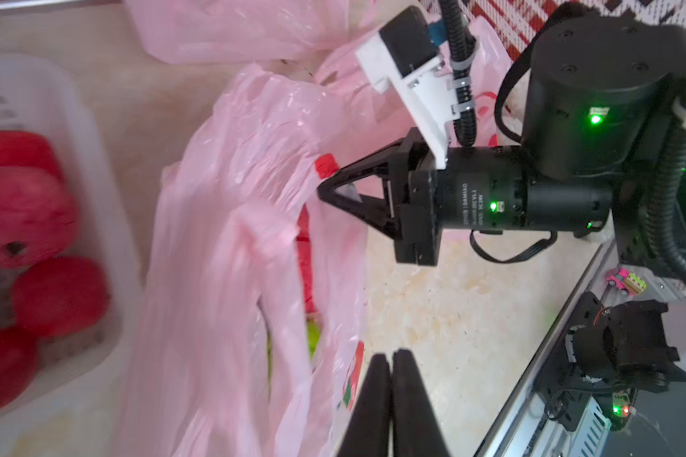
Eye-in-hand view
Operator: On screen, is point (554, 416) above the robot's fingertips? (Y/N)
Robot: N.
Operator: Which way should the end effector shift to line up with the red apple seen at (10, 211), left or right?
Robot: Left.
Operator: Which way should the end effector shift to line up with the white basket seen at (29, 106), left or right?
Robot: Left.
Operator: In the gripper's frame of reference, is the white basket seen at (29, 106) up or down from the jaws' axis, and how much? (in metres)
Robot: 0.021 metres up.
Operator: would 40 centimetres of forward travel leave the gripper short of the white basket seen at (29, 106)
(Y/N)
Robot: N.
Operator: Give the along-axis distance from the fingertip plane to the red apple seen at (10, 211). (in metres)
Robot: About 0.135 metres.
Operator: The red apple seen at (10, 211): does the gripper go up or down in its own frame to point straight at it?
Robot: Down.
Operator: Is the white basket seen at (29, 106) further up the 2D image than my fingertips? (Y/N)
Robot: Y.
